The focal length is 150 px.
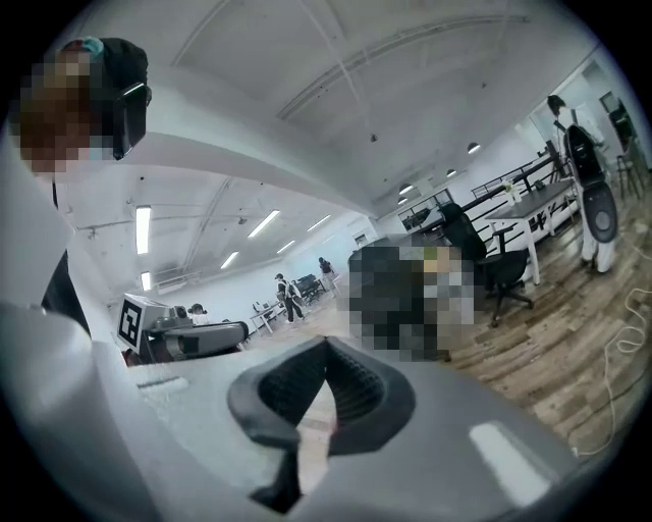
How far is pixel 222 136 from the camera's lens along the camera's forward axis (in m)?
0.790

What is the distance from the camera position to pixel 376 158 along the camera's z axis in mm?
4093

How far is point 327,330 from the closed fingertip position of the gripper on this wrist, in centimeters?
326.5

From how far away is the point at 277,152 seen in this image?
4.517ft

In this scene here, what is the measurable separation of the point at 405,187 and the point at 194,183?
6.025 metres

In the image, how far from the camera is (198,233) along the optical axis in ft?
10.635

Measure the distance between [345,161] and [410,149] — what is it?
2.566 meters

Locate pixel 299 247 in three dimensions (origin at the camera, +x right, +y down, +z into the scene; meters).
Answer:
(-1.343, -0.643, 7.270)

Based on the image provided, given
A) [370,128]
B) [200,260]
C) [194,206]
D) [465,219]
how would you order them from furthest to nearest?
[200,260] → [370,128] → [194,206] → [465,219]

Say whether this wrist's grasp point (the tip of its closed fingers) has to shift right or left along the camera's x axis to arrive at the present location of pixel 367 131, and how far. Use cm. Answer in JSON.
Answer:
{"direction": "right", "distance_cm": 95.5}

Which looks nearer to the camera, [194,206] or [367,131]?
[194,206]

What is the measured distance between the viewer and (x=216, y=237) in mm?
4298

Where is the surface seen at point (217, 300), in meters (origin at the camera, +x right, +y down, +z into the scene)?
(-4.170, 1.509, 5.043)

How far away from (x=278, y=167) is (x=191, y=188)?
7.089ft

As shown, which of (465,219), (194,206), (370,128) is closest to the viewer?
(465,219)

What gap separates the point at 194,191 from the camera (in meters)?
2.131

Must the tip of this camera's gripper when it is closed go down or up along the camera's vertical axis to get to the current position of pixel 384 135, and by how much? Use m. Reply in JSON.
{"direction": "up", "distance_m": 3.336}

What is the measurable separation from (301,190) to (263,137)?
753mm

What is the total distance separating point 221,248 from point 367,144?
5860 millimetres

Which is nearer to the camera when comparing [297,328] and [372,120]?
[372,120]

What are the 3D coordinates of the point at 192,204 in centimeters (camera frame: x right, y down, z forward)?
(-266.1, -111.0, 235.6)

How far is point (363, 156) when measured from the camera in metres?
3.784

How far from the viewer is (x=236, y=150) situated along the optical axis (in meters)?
0.858

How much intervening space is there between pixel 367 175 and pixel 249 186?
3.849m

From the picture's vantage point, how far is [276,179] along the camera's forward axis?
139.4 cm

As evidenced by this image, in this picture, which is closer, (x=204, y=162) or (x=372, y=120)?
(x=204, y=162)

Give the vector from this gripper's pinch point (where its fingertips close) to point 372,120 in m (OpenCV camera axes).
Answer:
(1.018, -3.177, 2.551)
